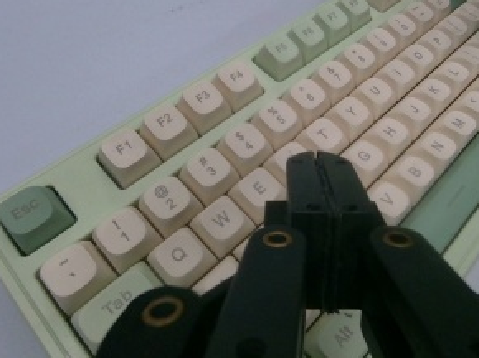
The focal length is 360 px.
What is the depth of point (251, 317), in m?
0.050
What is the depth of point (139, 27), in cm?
23.0
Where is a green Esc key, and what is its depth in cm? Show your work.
Location: (35, 216)
Opposite edges: (18, 192), (49, 237)
Apparent span = √((49 - 18)² + (237 - 192)²) = 55 px
True span ≈ 1.8 cm
Distance from the camera = focal length · true span / apparent span = 360 · 1.8 / 55 = 11.8 cm
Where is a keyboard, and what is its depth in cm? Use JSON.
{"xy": [412, 81], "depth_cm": 17.7}
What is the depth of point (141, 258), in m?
0.123
